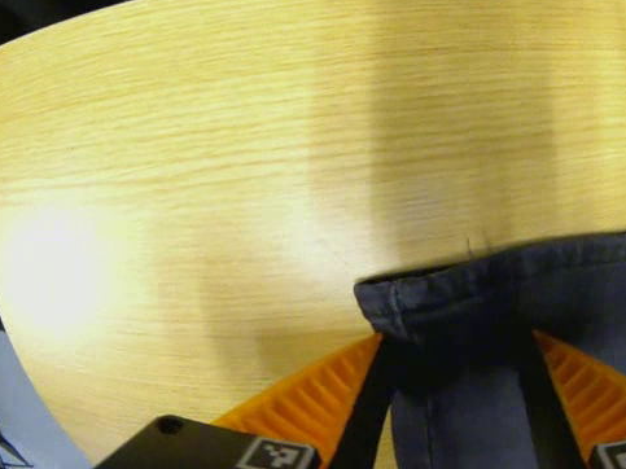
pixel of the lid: no lid in this image
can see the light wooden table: yes
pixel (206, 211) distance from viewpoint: 165 millimeters
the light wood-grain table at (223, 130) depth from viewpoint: 162 millimeters
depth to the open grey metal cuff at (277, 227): not in view
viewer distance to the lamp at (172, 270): no lamp in this image
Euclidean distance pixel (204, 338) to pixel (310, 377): 65 millimeters
